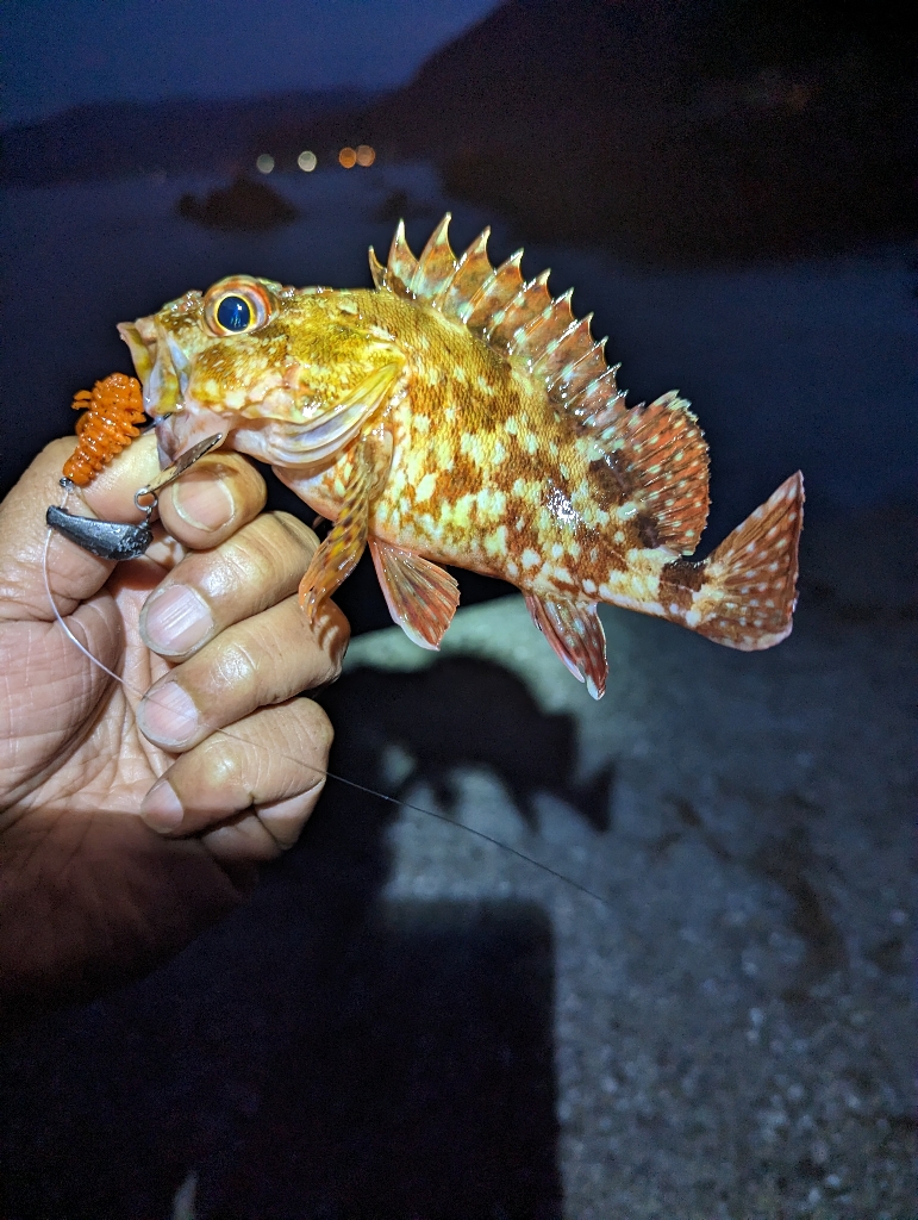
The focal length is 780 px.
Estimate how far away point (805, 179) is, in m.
0.23
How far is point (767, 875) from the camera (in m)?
0.20
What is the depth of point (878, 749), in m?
0.23
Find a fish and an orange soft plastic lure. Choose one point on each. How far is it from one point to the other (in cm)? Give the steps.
Fish: at (469, 448), depth ≈ 19.1 cm
Orange soft plastic lure: at (104, 424), depth ≈ 18.1 cm
Offset across the image ≈ 8.6 cm
Depth offset = 19.1 - 18.1 = 1.0 cm
Distance = √(offset across the image² + depth offset²) = √(8.6² + 1.0²) = 8.7 cm
